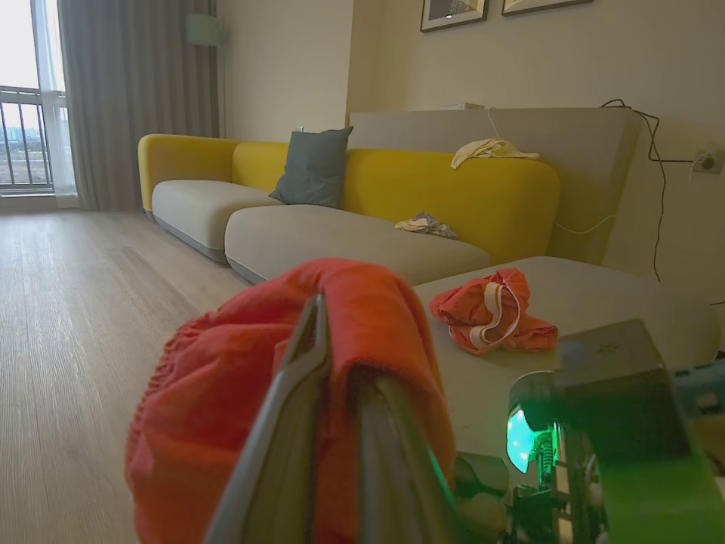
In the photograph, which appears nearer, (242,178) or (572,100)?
(572,100)

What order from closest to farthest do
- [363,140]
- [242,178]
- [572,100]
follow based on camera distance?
[572,100] → [363,140] → [242,178]

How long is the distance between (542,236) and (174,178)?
2.48m

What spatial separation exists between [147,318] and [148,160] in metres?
1.72

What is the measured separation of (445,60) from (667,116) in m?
1.12

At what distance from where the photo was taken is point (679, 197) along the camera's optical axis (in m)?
1.37

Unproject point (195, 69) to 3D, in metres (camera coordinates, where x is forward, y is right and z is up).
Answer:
(3.290, -1.551, 1.873)

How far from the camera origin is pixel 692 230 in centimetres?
135.5

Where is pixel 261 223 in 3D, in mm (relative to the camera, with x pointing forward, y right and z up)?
(1555, -430, 206)

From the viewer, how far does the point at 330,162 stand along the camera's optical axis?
1.92 m

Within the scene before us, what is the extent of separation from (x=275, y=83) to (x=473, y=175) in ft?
6.85

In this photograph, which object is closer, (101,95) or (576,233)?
(576,233)

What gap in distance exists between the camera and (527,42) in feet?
5.62

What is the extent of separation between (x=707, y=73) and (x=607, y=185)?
508mm

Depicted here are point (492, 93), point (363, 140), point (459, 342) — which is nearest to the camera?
point (459, 342)

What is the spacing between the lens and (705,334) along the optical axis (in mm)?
828

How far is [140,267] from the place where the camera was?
1.85 metres

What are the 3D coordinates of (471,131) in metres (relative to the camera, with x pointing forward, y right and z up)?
(1.688, 0.493, 0.640)

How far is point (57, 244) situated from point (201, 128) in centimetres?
187.4

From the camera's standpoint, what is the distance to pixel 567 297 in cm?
86.8

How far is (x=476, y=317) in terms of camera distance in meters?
0.57

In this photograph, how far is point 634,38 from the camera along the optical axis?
141.5cm

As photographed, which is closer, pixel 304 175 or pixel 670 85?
pixel 670 85
